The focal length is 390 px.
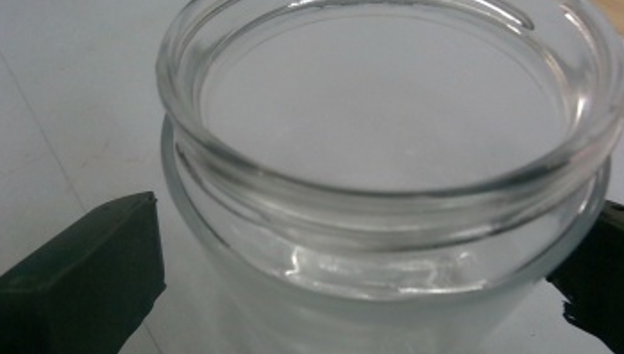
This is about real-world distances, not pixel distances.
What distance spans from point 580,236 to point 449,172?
10.5 cm

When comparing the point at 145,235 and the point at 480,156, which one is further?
the point at 480,156

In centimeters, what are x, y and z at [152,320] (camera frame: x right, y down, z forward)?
(-5.9, 5.4, 14.4)

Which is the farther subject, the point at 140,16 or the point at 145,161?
the point at 140,16

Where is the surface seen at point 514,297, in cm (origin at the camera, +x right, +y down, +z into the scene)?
(6.9, 4.1, 13.0)

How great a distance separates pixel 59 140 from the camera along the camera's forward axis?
209mm

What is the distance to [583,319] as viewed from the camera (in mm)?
80

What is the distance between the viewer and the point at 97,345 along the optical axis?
65mm

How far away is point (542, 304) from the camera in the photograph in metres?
0.137

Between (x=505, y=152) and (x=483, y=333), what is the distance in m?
0.092

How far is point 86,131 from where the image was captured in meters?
0.212

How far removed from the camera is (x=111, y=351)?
6.8 centimetres

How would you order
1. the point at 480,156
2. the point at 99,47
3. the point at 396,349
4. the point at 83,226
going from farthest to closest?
the point at 99,47 > the point at 480,156 > the point at 396,349 > the point at 83,226

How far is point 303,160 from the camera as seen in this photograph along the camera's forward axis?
19.1cm

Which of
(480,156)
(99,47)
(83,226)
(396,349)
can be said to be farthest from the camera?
(99,47)

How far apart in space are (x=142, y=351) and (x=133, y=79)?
6.50 inches

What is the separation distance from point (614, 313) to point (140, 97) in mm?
232

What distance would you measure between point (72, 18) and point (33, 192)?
0.543ft

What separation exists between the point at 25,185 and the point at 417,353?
0.635 ft

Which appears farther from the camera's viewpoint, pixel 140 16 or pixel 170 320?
pixel 140 16

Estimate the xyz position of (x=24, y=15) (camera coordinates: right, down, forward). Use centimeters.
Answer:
(-21.7, -12.2, 29.6)

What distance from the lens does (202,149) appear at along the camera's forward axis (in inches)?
6.92

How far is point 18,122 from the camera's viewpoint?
221 millimetres
